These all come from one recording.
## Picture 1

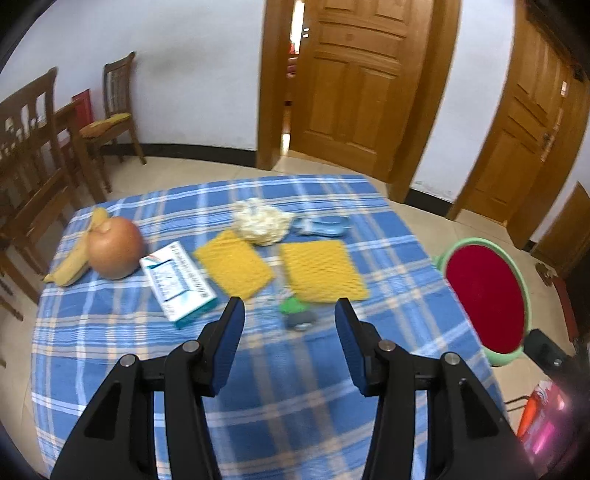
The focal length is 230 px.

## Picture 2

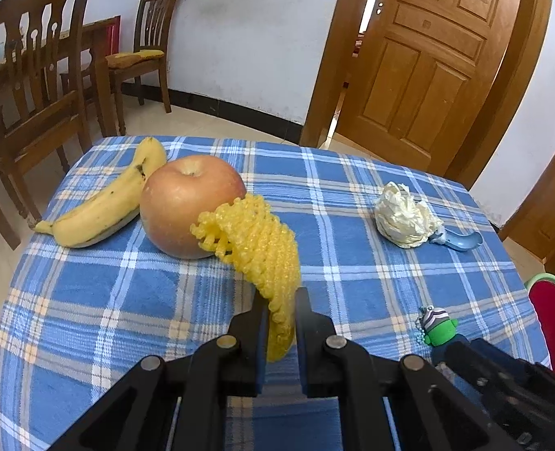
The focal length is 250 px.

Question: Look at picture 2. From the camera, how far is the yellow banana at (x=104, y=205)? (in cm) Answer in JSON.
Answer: {"value_cm": 14.8}

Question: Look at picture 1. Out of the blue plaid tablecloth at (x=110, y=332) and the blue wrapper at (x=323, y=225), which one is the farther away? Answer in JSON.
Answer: {"value": "blue wrapper"}

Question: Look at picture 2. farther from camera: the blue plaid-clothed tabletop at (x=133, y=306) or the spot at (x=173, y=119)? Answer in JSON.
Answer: {"value": "spot at (x=173, y=119)"}

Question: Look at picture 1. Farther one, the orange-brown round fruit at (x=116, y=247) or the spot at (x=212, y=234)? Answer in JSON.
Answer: {"value": "spot at (x=212, y=234)"}

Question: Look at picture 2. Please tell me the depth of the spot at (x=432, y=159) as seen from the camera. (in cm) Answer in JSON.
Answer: {"value_cm": 126.7}

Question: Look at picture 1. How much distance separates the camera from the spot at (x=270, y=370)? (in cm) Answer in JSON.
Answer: {"value_cm": 17.1}

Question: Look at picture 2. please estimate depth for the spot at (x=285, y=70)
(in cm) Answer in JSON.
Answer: {"value_cm": 113.3}

